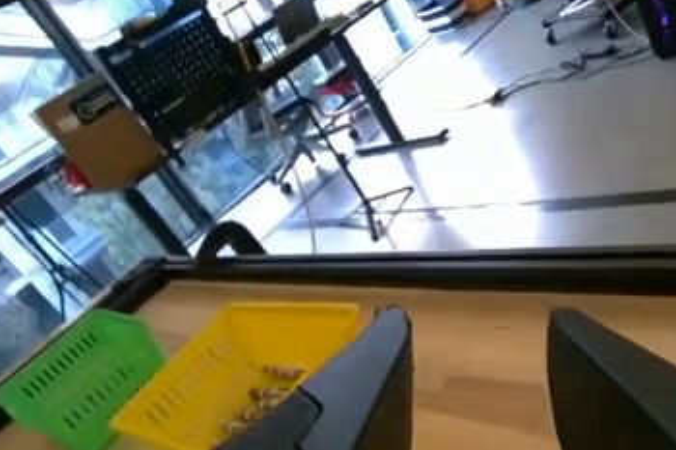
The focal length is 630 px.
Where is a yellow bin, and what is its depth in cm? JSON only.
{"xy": [255, 335], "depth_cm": 45.1}
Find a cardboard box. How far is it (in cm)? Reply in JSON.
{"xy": [101, 136], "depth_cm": 224.1}
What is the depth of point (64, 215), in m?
3.450
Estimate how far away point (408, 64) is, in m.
5.104
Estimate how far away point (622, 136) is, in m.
2.469
